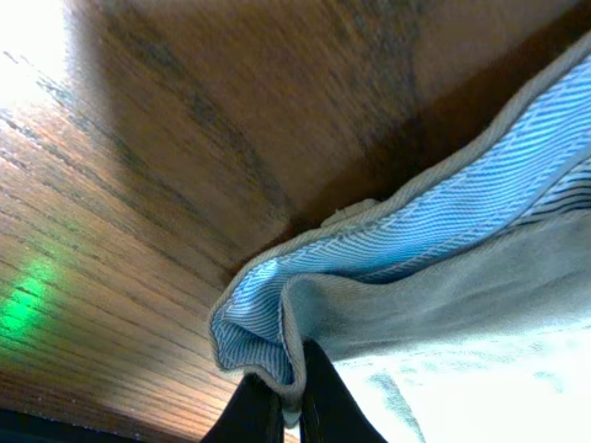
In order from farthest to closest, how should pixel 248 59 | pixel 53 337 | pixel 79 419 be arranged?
pixel 79 419, pixel 53 337, pixel 248 59

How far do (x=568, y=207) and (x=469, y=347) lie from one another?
47 millimetres

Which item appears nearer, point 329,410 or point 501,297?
point 329,410

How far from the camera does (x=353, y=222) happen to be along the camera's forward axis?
64mm

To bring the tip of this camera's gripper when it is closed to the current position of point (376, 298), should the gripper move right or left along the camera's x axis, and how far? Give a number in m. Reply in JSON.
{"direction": "right", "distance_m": 0.018}

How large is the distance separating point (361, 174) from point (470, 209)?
19 mm

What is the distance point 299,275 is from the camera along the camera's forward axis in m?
0.074

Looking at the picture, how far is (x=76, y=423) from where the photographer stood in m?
0.139

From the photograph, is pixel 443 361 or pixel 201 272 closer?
pixel 201 272

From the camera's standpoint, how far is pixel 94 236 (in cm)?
6.8

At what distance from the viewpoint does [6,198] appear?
2.38 inches

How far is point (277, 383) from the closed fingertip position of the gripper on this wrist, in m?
0.021

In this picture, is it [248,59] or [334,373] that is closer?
[248,59]

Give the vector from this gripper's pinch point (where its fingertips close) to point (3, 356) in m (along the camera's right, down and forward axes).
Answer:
(-0.072, 0.000, 0.004)

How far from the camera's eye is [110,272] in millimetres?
76

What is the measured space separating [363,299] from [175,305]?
0.040m

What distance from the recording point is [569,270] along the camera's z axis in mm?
79

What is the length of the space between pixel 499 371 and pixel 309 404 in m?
0.071

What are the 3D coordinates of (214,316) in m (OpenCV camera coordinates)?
(-0.017, 0.020, 0.082)

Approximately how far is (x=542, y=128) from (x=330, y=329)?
5.7 cm

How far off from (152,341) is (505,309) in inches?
3.23

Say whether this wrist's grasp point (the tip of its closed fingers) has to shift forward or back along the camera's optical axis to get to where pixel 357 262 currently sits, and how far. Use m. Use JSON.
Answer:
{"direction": "back", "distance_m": 0.023}

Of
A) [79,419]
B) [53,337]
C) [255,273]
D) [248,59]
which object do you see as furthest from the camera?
[79,419]

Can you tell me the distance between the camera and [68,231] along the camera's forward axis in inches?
2.62

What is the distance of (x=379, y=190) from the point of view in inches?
2.49

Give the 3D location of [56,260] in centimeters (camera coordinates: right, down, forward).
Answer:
(-4.4, 0.7, 7.2)

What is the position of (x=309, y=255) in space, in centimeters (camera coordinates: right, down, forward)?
(0.2, 0.6, 6.9)
